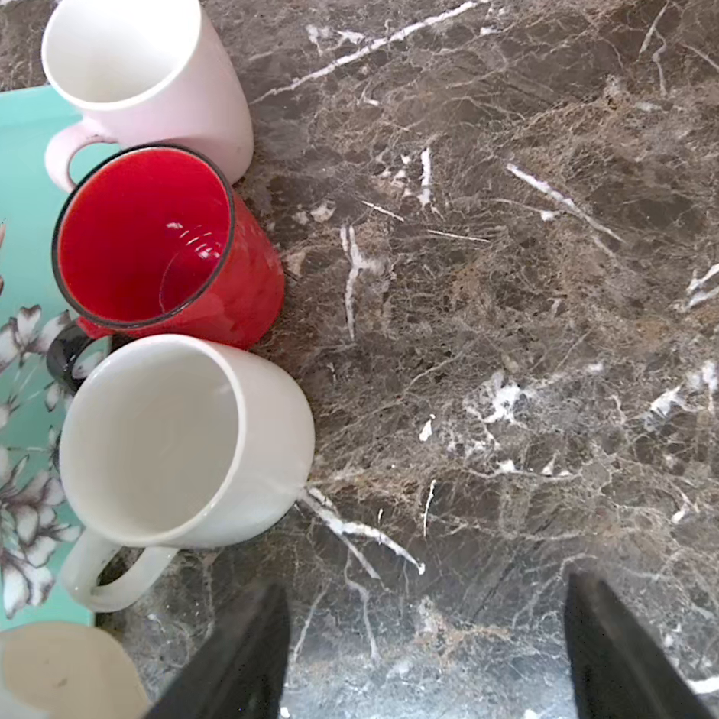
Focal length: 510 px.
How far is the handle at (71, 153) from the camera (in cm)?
24.1
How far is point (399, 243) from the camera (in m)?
0.324
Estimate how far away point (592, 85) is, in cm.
34.5
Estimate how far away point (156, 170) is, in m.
0.264
